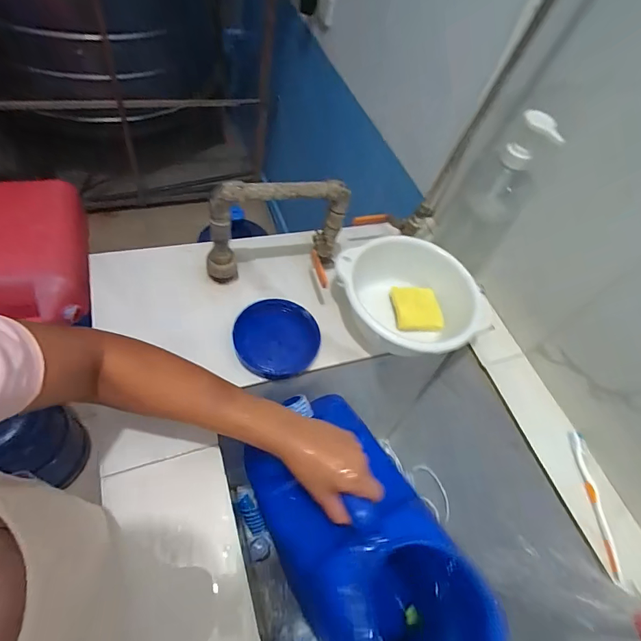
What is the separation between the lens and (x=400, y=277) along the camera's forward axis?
637 millimetres

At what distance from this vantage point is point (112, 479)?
432mm

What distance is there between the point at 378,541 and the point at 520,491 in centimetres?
35.6

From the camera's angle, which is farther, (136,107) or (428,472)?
(136,107)

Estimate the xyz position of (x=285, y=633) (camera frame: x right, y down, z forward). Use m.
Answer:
(-0.063, 0.561, 0.699)

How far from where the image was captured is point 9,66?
1223mm

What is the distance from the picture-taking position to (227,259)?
1.876 feet

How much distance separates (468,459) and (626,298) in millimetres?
384

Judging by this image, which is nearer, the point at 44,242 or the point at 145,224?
the point at 44,242

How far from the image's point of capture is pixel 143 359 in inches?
14.65

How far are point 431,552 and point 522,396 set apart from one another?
1.108ft

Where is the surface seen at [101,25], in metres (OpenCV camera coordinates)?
(-0.616, -0.830, 1.101)

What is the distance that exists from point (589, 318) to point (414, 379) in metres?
0.299

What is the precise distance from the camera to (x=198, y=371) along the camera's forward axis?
1.319ft

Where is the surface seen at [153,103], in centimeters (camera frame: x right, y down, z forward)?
(-56.9, -73.9, 132.9)

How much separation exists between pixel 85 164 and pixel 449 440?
5.688 ft

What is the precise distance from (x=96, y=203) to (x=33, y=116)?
358 mm

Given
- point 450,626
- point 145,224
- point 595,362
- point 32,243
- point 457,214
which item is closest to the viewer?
point 450,626

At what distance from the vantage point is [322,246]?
2.020 ft

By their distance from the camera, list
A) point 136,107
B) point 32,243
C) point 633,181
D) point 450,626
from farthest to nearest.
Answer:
1. point 136,107
2. point 32,243
3. point 633,181
4. point 450,626

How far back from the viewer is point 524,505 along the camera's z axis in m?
0.622

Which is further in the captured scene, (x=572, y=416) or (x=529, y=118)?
(x=572, y=416)

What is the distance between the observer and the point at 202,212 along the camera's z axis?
1841mm
